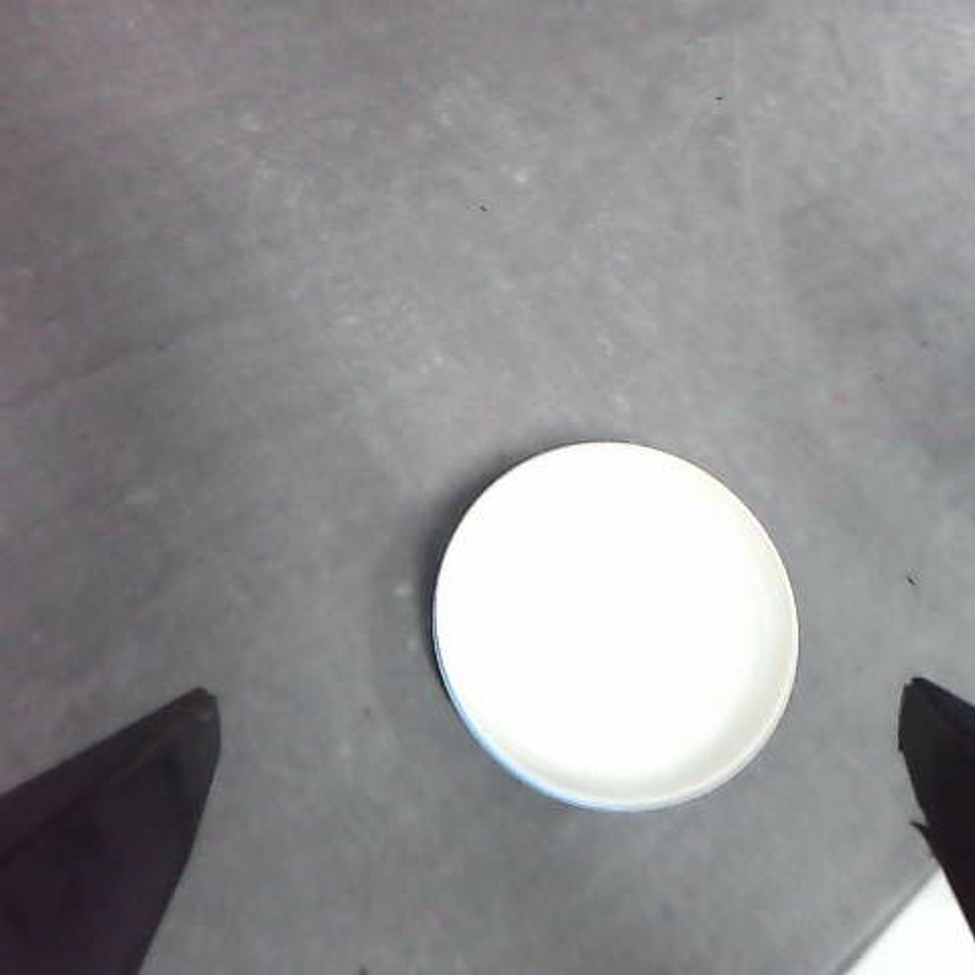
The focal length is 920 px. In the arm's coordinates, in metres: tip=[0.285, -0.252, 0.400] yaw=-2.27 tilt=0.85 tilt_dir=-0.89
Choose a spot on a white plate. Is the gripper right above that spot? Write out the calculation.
White plate: pixel (614, 624)
Where the gripper would land: (409, 891)
Offset right in the image ≈ 0.104 m
Offset up in the image ≈ 0.137 m
Image right, in the arm's axes = (cos(yaw), sin(yaw)) = (cos(-2.27), sin(-2.27)) = (-0.644, -0.765)
Image up, in the arm's axes = (-sin(yaw), cos(yaw)) = (0.765, -0.644)
Move = offset right · image right + offset up · image up = 0.104 · (-0.644, -0.765) + 0.137 · (0.765, -0.644) = (0.038, -0.168) m
Goal = tip + move = (0.285, -0.252) + (0.038, -0.168) = (0.323, -0.420) m
Distance to move = √(0.038² + (-0.168)²) = 0.172 m
Lined up (within 0.02 m)? 0.172 ≥ 0.02, so no
